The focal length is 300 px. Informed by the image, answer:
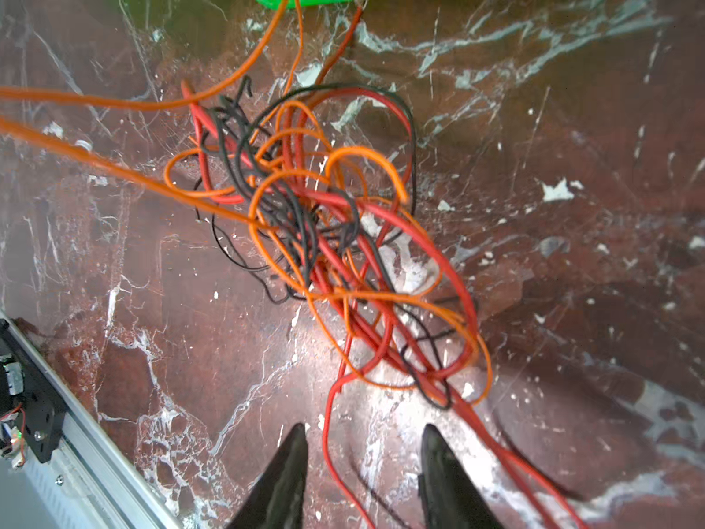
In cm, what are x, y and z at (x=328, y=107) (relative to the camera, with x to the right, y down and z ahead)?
(-1.5, -9.1, 18.6)

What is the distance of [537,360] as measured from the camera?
135mm

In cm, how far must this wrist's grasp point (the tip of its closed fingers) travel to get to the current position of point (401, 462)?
9.0

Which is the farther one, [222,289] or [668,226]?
[222,289]

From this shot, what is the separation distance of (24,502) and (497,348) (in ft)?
1.85

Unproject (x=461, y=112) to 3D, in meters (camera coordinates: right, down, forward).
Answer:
(0.056, -0.073, 0.151)

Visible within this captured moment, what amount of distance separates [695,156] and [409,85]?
12.6 centimetres

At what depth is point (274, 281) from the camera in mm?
204

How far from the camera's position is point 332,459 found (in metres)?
0.18

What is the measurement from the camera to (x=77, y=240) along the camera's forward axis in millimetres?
318

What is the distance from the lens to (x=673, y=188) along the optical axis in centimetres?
11.5

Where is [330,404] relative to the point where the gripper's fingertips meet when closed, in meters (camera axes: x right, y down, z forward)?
(-0.015, 0.029, 0.088)

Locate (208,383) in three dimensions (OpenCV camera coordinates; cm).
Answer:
(-11.0, 8.5, 23.1)

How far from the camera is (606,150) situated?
0.12 metres

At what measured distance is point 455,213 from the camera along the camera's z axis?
0.15 metres

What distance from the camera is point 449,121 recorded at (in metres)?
0.15

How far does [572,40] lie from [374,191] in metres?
0.11

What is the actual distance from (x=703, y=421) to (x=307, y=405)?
0.18 meters

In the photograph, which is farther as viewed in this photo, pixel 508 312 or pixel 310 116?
pixel 310 116

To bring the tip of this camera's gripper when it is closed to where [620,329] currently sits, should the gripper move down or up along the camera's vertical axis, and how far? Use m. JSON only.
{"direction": "up", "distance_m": 0.025}

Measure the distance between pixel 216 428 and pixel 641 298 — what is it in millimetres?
268

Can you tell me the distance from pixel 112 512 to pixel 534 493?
36.9 cm

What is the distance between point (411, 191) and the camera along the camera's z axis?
16.2 centimetres

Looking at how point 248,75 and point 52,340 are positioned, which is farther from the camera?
point 52,340

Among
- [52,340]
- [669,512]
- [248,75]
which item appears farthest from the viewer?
[52,340]

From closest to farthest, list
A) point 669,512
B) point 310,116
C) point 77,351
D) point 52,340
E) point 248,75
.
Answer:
point 669,512 → point 310,116 → point 248,75 → point 77,351 → point 52,340

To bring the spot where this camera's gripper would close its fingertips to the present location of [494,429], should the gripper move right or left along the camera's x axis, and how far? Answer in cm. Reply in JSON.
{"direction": "right", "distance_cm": 6.8}
